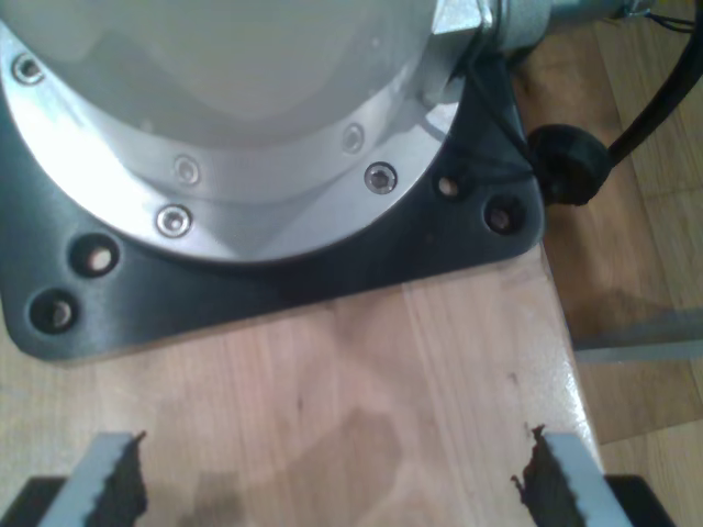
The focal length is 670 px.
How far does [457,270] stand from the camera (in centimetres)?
18.8

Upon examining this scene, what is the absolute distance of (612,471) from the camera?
3.141 feet

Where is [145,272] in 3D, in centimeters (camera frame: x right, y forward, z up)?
(-5.5, 17.7, -0.1)

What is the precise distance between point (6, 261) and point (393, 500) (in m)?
0.119

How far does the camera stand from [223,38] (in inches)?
2.85

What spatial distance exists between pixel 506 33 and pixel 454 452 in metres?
0.108

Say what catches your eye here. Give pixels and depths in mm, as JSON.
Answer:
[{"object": "black plate", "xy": [275, 275], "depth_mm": 167}]

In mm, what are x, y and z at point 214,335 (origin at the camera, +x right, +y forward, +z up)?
(-37, 181, -18)

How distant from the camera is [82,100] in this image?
0.095m

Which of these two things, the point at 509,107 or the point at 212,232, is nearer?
the point at 212,232

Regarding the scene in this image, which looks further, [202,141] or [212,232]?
[212,232]

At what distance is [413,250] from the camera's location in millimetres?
187

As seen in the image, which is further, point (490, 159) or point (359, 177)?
point (490, 159)

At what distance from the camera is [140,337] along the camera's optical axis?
176mm

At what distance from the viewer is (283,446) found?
0.179m

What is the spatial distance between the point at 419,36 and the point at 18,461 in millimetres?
147

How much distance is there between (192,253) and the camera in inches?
6.59

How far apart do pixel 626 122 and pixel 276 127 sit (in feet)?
3.460
